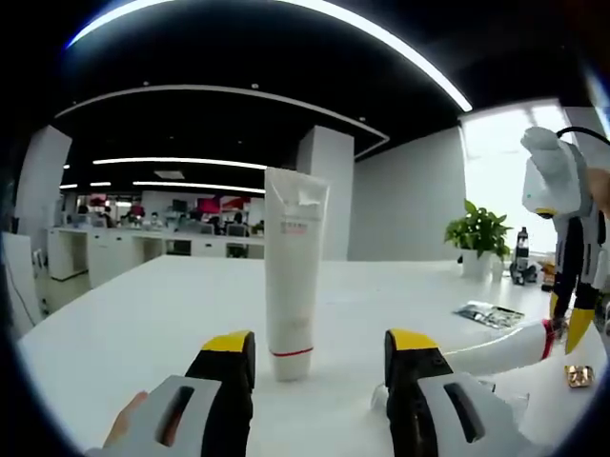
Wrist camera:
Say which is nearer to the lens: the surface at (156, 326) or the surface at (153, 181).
the surface at (156, 326)
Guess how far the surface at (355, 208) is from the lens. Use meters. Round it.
4.2 metres
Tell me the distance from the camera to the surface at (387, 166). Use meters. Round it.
3.3 metres
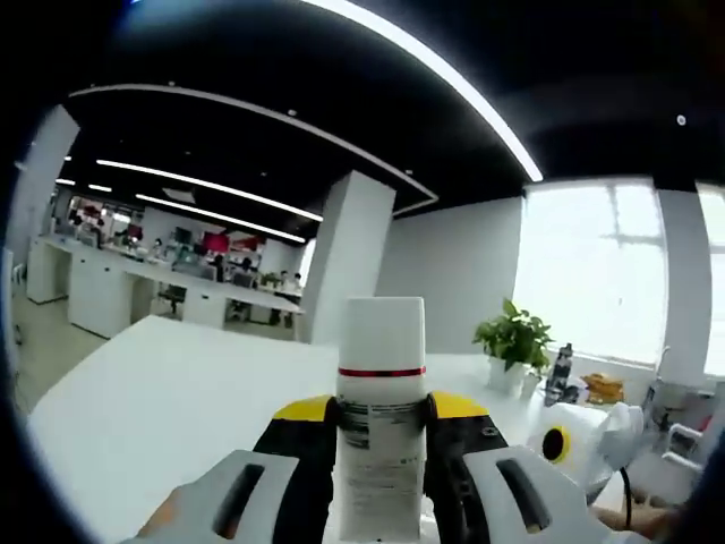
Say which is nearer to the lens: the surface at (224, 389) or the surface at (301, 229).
the surface at (224, 389)
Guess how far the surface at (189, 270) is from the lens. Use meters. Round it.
3.3 metres
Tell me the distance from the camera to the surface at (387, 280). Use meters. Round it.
4.1 metres
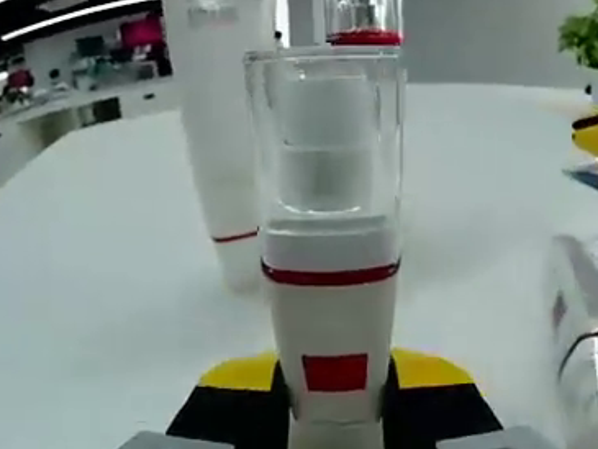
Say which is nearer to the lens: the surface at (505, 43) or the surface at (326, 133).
the surface at (326, 133)
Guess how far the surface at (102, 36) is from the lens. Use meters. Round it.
3.9 metres
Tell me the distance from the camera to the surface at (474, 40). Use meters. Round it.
2.4 metres
